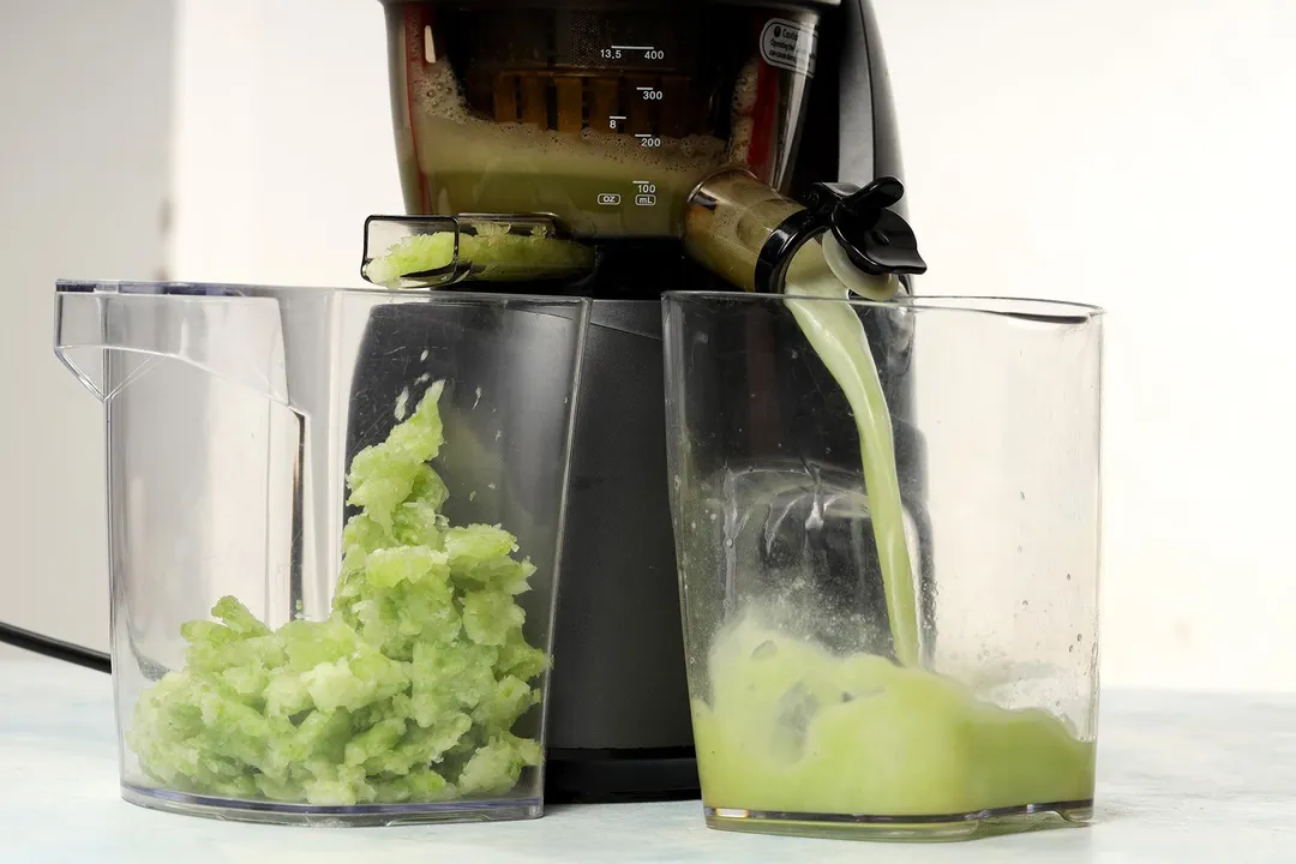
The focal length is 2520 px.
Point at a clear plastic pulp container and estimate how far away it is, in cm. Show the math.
Location: (333, 543)
Endpoints: (297, 291), (371, 822)
Size in pixels = √((371 - 297)² + (822 - 291)²) = 536 px
Actual size ≈ 15.1 cm
Distance from the camera = focal length · actual size / size in pixels = 2520 · 15.1 / 536 = 71.0 cm
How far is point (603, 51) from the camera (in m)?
0.75
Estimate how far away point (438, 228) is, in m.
0.76
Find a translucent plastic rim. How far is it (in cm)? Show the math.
Location: (261, 291)
Endpoints: (54, 287), (587, 298)
Size in pixels = √((587 - 54)² + (298 - 287)²) = 533 px
Actual size ≈ 15.0 cm
Distance from the camera = focal length · actual size / size in pixels = 2520 · 15.0 / 533 = 70.9 cm
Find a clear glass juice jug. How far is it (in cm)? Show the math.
Location: (887, 557)
Endpoints: (814, 241), (912, 837)
Size in pixels = √((912 - 814)² + (837 - 241)²) = 604 px
Actual size ≈ 16.7 cm
Distance from the camera = focal length · actual size / size in pixels = 2520 · 16.7 / 604 = 69.7 cm
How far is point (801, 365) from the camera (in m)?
0.69
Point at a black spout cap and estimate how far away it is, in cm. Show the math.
Location: (851, 231)
Endpoints: (761, 249), (906, 222)
Size in pixels = √((906 - 761)² + (249 - 222)²) = 147 px
Actual size ≈ 4.2 cm
Distance from the camera = focal length · actual size / size in pixels = 2520 · 4.2 / 147 = 72.0 cm
